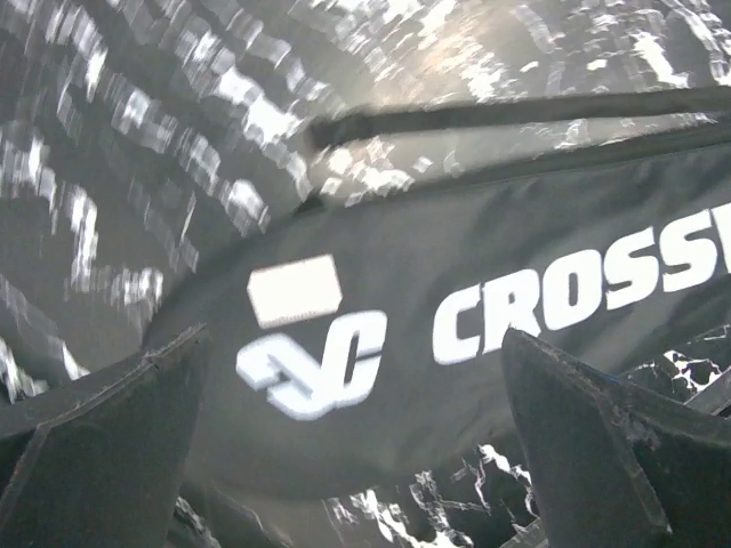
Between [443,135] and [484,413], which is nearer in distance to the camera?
[443,135]

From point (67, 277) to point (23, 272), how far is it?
0.04 metres

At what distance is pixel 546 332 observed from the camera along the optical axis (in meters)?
0.37

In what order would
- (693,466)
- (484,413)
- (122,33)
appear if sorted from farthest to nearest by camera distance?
(484,413) > (122,33) > (693,466)

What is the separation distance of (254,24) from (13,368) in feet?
1.08

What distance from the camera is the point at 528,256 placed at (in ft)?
1.21

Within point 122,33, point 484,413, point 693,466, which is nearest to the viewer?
point 693,466

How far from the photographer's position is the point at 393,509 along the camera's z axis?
16.45 inches

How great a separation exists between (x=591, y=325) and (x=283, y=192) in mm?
254

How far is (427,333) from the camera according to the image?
373 millimetres

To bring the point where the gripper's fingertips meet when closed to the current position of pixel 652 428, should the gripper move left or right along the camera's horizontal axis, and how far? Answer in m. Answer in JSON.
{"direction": "right", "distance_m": 0.048}

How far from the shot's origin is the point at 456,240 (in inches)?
14.52

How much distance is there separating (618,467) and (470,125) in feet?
1.03

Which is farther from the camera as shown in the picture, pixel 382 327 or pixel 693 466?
pixel 382 327

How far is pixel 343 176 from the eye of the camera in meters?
0.37

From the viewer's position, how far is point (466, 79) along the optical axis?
1.168ft

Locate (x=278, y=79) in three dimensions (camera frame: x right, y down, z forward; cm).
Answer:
(-6.3, -14.0, 35.6)

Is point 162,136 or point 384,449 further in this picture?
point 384,449

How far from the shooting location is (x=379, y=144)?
36.4 centimetres

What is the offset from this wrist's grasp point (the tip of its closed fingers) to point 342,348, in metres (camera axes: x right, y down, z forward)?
(-0.014, 0.036, 0.216)

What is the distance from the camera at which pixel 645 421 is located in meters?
0.08

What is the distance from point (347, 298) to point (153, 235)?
0.16 metres

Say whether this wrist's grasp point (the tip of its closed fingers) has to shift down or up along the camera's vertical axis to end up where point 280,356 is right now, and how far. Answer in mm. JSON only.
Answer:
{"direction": "down", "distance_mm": 42}

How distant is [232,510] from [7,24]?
0.41 m

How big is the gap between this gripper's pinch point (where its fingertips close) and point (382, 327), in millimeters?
217

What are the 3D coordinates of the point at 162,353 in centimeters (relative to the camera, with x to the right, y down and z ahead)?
(-4.8, 1.9, 11.7)

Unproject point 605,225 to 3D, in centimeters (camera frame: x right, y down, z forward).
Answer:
(18.1, -3.7, 37.3)
